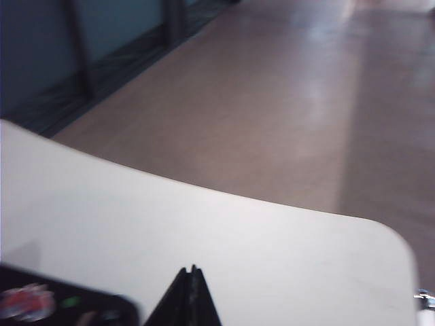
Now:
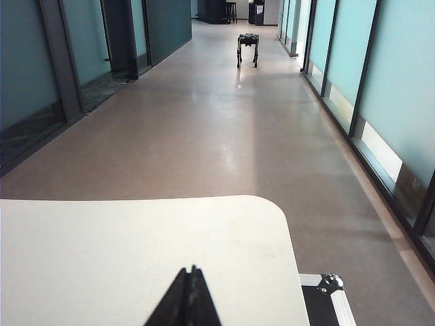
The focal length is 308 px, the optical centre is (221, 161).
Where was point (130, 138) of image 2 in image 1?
[225, 73]
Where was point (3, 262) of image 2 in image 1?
[150, 244]
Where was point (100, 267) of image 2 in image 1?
[231, 273]
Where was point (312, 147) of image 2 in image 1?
[425, 113]
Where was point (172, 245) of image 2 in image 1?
[295, 266]
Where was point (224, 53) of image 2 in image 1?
out of view
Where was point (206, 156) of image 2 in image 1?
[300, 105]
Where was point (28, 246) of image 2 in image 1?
[168, 231]
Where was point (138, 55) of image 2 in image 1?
out of view
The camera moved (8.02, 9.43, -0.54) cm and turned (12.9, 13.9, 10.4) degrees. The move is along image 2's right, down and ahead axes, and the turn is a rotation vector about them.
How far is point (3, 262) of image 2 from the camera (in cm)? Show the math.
Same point in image 1: (150, 244)
Lens distortion: small
With the camera's turn undone = (150, 244) rotated by (-12.9, -13.9, -10.4) degrees = (80, 359)
Disparity in y = 359 − 262 = 97 px
Pixels from centre = 359 − 161 = 198 px
Depth = (focal length × move down − pixels from centre × move ahead) / disparity = (308 × 9.43 − 198 × (-0.54)) / 97 = (2904.44 − (-106.92)) / 97 = 3011.36 / 97 = 31.0 cm
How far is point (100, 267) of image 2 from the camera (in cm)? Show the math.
Same point in image 1: (231, 273)
Lens distortion: small
With the camera's turn undone = (231, 273) rotated by (-12.9, -13.9, -10.4) degrees = (182, 365)
Disparity in y = 365 − 267 = 98 px
Pixels from centre = 365 − 161 = 204 px
Depth = (focal length × move down − pixels from centre × move ahead) / disparity = (308 × 9.43 − 204 × (-0.54)) / 98 = (2904.44 − (-110.16)) / 98 = 3014.6 / 98 = 30.8 cm
